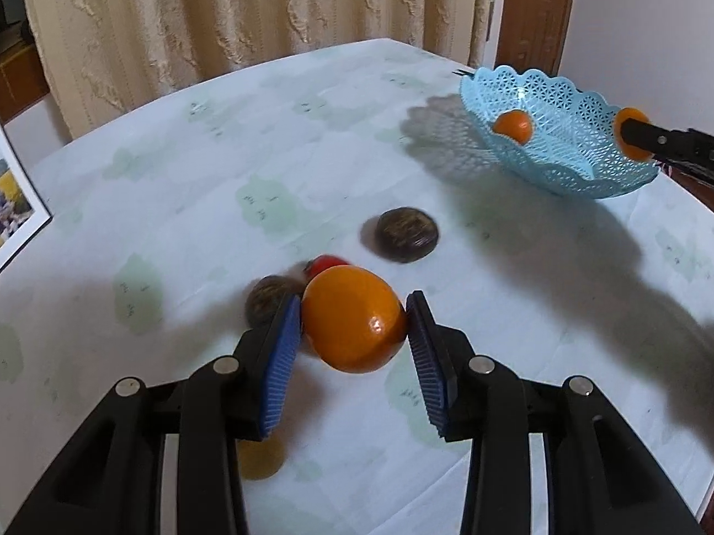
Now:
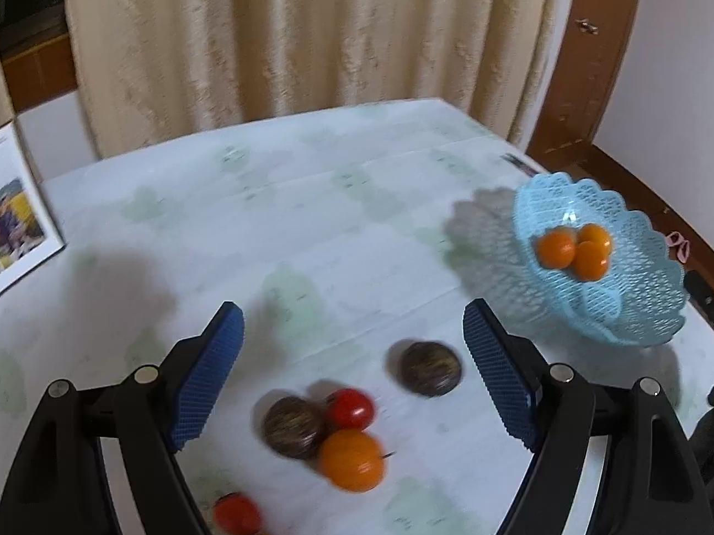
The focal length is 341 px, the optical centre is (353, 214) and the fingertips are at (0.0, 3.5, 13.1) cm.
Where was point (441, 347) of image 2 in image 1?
[413, 209]
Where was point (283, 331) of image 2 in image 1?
[259, 228]
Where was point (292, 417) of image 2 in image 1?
[273, 290]
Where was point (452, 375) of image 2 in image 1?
[428, 231]
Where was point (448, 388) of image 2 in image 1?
[427, 246]
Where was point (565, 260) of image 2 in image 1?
[524, 135]
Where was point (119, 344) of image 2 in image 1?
[106, 276]
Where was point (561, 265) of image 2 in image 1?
[521, 140]
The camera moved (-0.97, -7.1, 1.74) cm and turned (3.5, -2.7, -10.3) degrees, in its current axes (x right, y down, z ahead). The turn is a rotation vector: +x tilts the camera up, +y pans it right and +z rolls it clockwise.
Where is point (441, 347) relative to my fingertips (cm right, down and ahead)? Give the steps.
In image 1: (413, 209)
Lens distortion: too large to triangulate
Estimated depth ~ 20.9 cm
Right of the camera ~ 5.9 cm
Down from the camera ~ 8.8 cm
Offset = (right, down, depth) - fingertips = (5.9, 8.8, 20.9) - (0.0, 3.5, 13.1) = (5.9, 5.3, 7.8) cm
Between the fingers? no
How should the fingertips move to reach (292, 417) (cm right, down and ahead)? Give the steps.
In image 1: (273, 290)
Lens distortion: too large to triangulate
Estimated depth ~ 16.8 cm
Right of the camera ~ -3.5 cm
Down from the camera ~ 11.7 cm
Offset = (right, down, depth) - fingertips = (-3.5, 11.7, 16.8) - (0.0, 3.5, 13.1) = (-3.5, 8.2, 3.7) cm
Between the fingers? no
